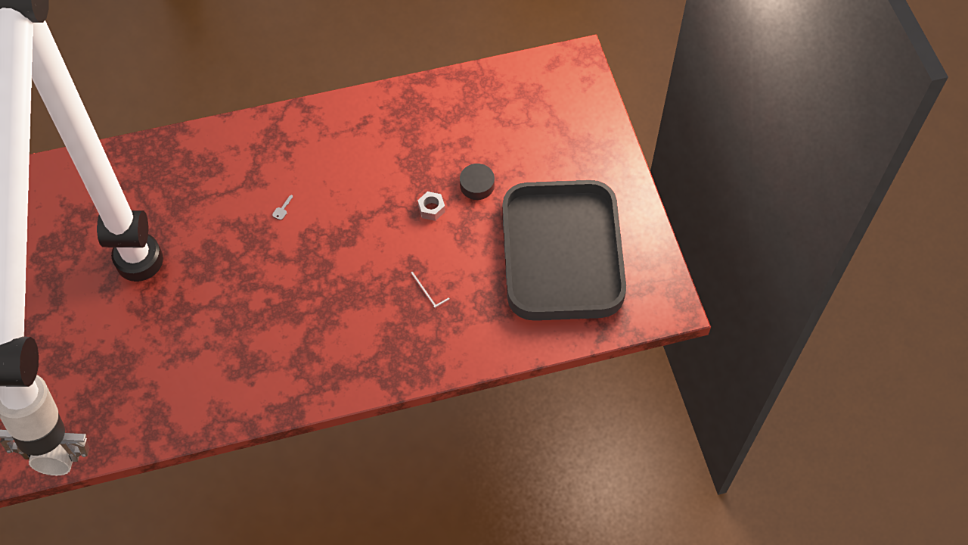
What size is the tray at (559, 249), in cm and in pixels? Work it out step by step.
Real size: about 18.3 cm
Opposite edges: (504, 253), (621, 246)
Size in the image = sqrt((621 - 504)^2 + (253 - 246)^2) = 117 px
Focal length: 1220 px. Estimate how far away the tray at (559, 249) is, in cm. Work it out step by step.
Depth = focal length * real size / size in the image = 1220 * 18.3 / 117 = 190.8 cm
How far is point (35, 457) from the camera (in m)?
1.53
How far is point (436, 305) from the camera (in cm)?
187.6
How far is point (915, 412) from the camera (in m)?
2.76
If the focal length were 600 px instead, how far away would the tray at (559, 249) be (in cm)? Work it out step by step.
Depth = focal length * real size / size in the image = 600 * 18.3 / 117 = 93.8 cm
